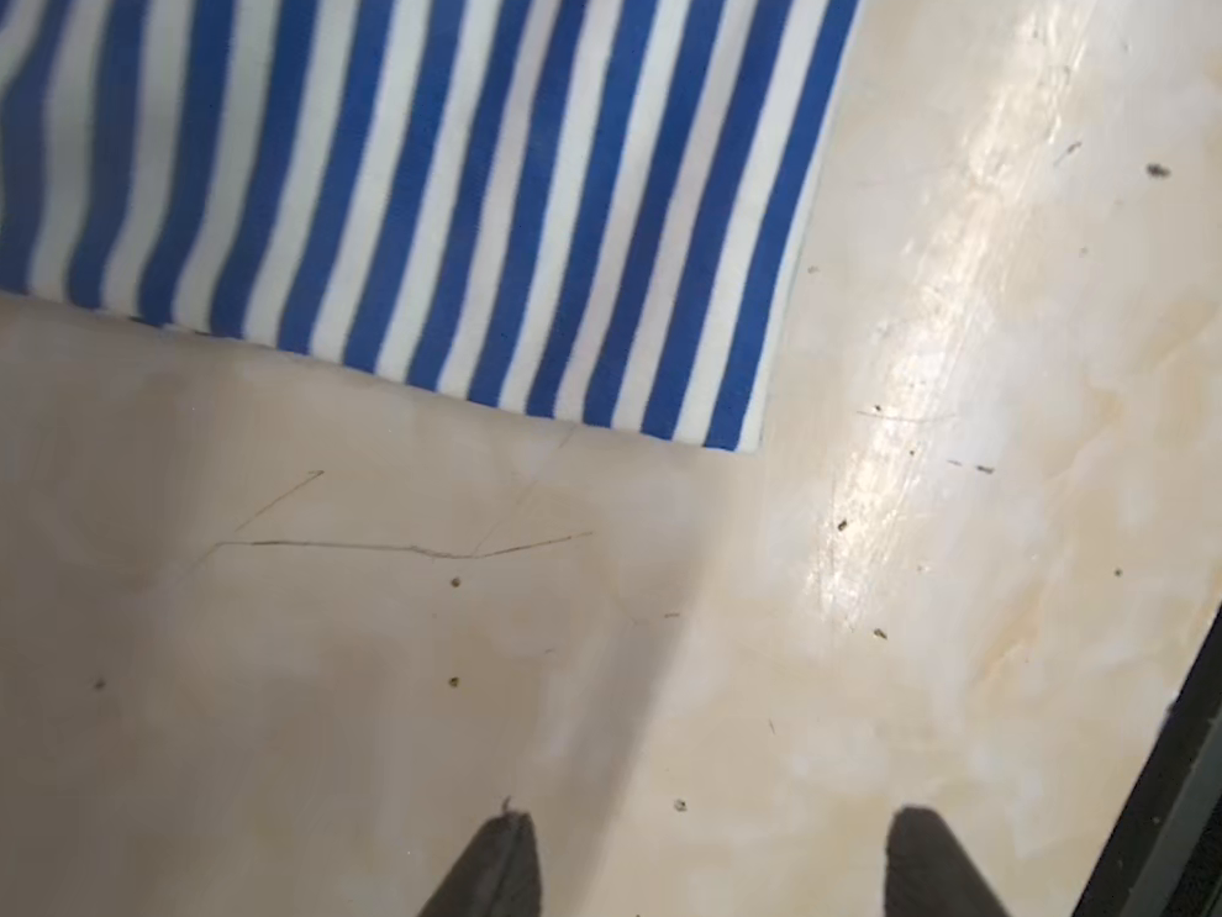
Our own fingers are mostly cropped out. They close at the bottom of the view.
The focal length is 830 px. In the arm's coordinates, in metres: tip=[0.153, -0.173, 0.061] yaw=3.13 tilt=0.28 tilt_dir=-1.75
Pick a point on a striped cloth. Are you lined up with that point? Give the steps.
Striped cloth: at (322, 21)
Spot straight below the gripper: (671, 649)
Offset right in the image ≈ -0.051 m
Offset up in the image ≈ 0.098 m
Image right, in the arm's axes = (cos(yaw), sin(yaw)) = (cos(3.13), sin(3.13)) = (-1.000, 0.012)
Image up, in the arm's axes = (-sin(yaw), cos(yaw)) = (-0.012, -1.000)
Move = offset right × image right + offset up × image up = -0.051 × (-1.000, 0.012) + 0.098 × (-0.012, -1.000) = (0.050, -0.099) m
New position = tip + move = (0.153, -0.173) + (0.050, -0.099) = (0.203, -0.272) m
Distance to move = √(0.050² + (-0.099)²) = 0.111 m
Lined up (within 0.02 m)? 0.111 ≥ 0.02, so no
